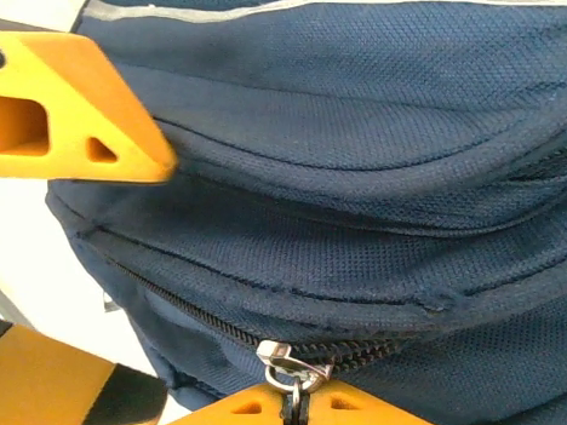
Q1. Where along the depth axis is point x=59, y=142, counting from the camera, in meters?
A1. around 0.081m

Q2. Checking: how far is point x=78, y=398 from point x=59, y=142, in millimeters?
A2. around 79mm

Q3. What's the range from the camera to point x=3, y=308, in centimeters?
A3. around 45.4cm

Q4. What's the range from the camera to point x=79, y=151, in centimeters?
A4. around 8.2cm

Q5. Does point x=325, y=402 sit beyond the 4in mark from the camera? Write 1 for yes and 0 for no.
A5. 0

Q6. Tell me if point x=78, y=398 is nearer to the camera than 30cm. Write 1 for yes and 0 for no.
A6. 1

